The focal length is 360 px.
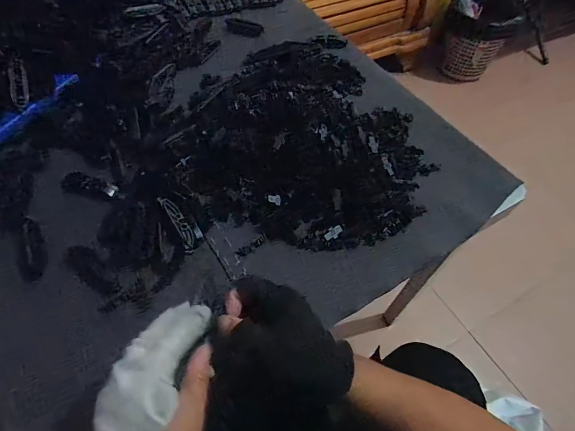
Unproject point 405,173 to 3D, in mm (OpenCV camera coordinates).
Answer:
(163, -58, 500)

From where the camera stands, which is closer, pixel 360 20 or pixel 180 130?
pixel 180 130

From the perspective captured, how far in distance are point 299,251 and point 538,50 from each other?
199.5 centimetres

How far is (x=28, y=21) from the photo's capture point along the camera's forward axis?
559mm

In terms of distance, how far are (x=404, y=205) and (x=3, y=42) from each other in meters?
0.62

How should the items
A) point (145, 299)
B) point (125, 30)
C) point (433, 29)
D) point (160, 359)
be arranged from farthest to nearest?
point (433, 29), point (125, 30), point (145, 299), point (160, 359)

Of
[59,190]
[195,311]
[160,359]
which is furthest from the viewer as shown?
[59,190]

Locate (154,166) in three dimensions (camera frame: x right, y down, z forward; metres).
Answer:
(-0.177, -0.065, 0.476)

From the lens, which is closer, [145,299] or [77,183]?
[145,299]

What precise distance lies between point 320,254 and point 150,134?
0.29m

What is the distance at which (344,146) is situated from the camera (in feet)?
1.55

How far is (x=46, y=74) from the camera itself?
1.741 feet

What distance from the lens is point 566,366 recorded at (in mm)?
755

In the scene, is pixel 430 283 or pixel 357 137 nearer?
pixel 357 137

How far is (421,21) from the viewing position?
1.44m

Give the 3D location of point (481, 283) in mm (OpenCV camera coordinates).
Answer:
(437, 153, 825)

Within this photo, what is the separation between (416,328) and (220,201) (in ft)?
2.52

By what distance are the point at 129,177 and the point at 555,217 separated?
2.141 ft

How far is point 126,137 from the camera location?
0.50 metres

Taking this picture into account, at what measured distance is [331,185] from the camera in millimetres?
456

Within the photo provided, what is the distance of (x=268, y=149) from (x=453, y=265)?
61.1 cm

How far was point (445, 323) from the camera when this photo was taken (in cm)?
94.4

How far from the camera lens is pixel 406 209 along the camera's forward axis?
1.485 feet
